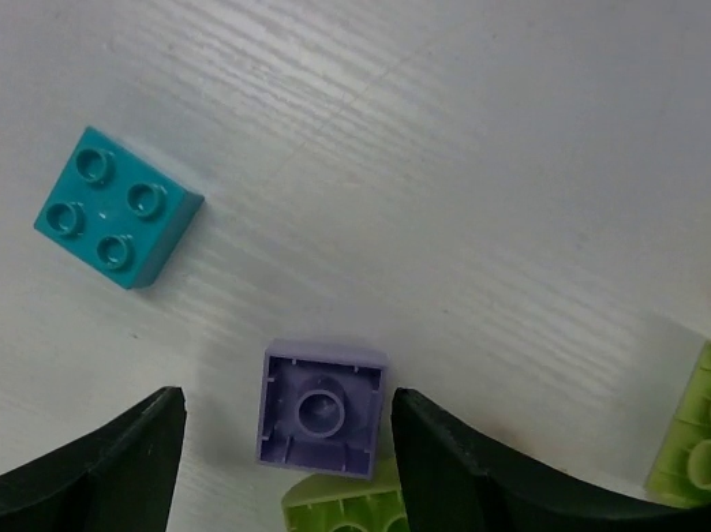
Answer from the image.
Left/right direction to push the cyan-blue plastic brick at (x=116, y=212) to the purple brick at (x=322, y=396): right.
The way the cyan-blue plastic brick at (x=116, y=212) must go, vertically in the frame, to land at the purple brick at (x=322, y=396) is down.
